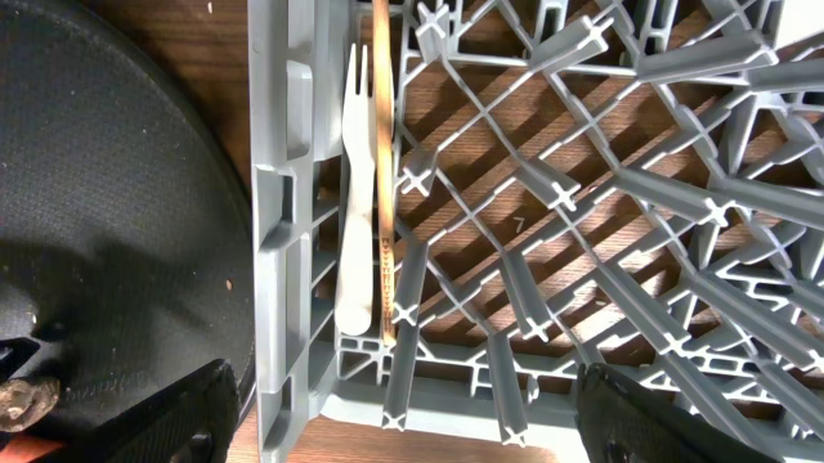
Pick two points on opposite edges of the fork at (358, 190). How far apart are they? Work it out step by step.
Physical size ≈ 16.4 cm
Endpoints: (352, 335), (364, 47)
Apparent size = √((364 - 352)² + (335 - 47)²) = 288 px
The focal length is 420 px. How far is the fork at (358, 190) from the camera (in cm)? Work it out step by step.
Depth = focal length · physical size / apparent size = 420 · 16.4 / 288 = 23.9 cm
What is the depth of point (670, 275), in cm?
25.2
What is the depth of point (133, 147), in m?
0.259
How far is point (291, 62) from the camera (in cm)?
15.6
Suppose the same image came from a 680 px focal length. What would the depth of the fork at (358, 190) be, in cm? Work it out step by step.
Depth = focal length · physical size / apparent size = 680 · 16.4 / 288 = 38.7 cm
